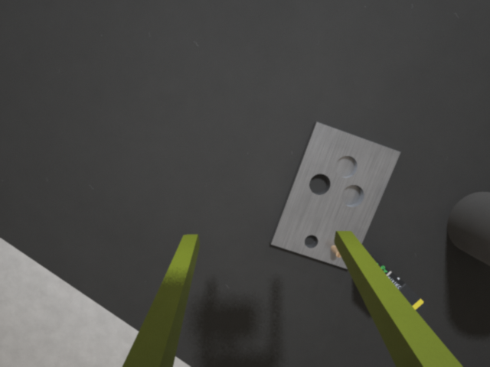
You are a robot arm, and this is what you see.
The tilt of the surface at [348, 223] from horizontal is 0°.
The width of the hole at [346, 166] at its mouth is 2.4 cm.
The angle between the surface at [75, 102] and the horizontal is 0°.
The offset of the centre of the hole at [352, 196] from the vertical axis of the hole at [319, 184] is 4.0 cm.
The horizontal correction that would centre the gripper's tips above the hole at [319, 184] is 7.6 cm.
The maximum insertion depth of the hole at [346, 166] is 0.6 cm.
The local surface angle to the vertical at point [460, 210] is 5°.
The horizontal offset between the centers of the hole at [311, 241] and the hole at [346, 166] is 9.4 cm.
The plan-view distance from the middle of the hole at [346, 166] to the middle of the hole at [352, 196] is 3.4 cm.
